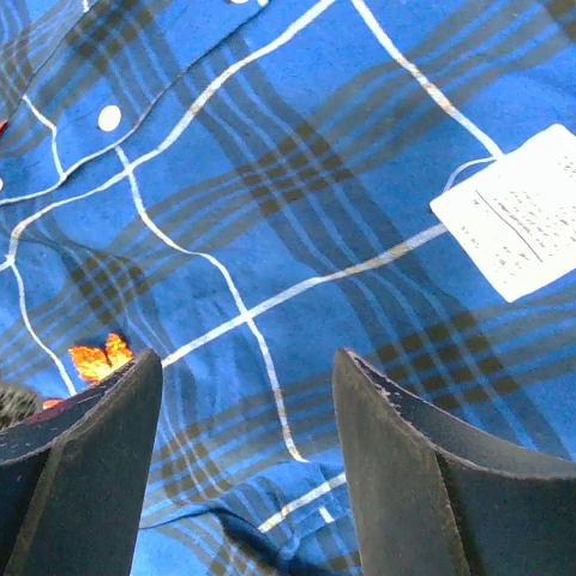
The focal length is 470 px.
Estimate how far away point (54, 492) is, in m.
0.069
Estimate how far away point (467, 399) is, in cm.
16.1
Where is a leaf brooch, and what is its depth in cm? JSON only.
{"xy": [103, 355], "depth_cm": 24.6}
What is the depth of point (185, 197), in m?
0.196
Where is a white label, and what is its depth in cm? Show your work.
Pixel: (546, 210)
Edges: (502, 156), (573, 269)
Apparent size = √((573 - 502)² + (269 - 156)²) = 133 px
Physical size ≈ 4.3 cm
Distance = focal length · physical size / apparent size = 470 · 4.3 / 133 = 15.2 cm
